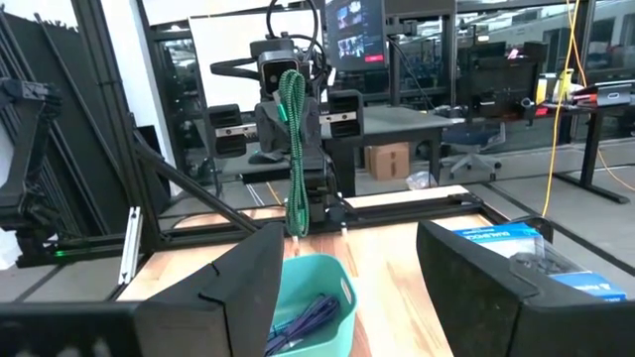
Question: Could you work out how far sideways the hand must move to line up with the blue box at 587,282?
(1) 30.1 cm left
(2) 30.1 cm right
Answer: 2

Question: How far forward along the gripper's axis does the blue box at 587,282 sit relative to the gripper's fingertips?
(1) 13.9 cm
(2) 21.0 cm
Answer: 2

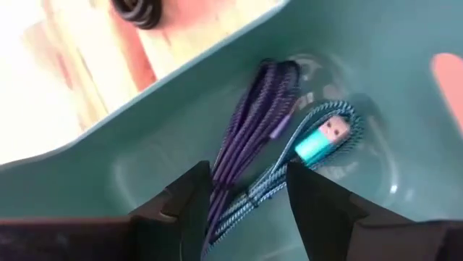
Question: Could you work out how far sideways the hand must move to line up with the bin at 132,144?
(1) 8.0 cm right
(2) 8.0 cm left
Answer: 2

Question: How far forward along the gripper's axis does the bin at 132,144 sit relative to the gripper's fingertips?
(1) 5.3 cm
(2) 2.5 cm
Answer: 1

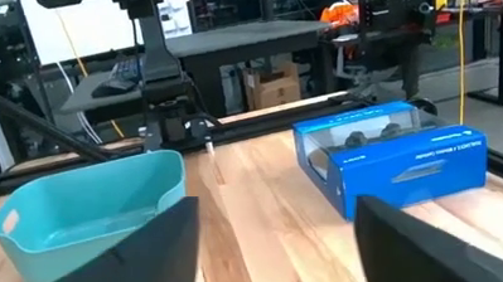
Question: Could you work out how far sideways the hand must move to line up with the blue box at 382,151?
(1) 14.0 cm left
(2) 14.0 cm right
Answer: 2

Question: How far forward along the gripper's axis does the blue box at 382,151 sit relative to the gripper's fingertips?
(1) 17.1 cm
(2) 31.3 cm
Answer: 2

